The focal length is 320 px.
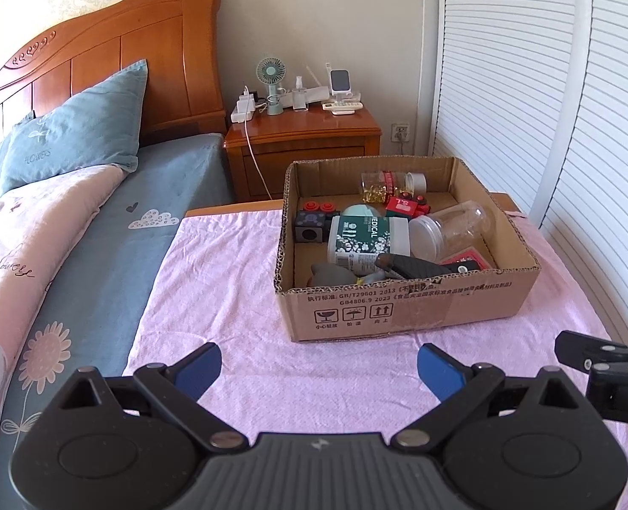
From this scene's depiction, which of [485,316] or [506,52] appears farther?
[506,52]

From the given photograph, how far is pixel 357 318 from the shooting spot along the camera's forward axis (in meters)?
0.278

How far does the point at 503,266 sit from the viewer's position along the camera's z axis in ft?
1.057

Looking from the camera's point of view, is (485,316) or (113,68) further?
(113,68)

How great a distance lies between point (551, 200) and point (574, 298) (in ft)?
1.237

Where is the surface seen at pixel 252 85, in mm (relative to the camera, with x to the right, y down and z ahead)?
(-242, -671, 1108)

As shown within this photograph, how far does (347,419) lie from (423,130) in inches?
52.72

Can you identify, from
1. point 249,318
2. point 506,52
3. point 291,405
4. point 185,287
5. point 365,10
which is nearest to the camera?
point 291,405

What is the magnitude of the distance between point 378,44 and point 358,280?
3.865 ft

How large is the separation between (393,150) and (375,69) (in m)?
0.395

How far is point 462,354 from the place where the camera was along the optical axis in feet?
0.899

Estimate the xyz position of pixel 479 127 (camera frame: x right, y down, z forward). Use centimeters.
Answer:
(54.1, -42.7, 88.1)

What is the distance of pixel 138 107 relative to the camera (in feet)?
2.837

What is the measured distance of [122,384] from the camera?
7.9 centimetres

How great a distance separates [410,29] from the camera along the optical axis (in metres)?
0.996

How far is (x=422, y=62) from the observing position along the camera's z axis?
108.2cm

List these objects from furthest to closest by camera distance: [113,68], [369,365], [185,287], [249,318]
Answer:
[113,68] → [185,287] → [249,318] → [369,365]

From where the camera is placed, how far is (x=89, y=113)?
755 millimetres

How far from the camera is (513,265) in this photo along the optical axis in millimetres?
298

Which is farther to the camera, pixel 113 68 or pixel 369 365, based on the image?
pixel 113 68

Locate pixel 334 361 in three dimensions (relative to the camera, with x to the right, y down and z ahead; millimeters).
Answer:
(19, 99, 285)

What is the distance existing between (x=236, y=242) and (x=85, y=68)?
1.139 metres

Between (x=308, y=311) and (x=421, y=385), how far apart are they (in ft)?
0.407
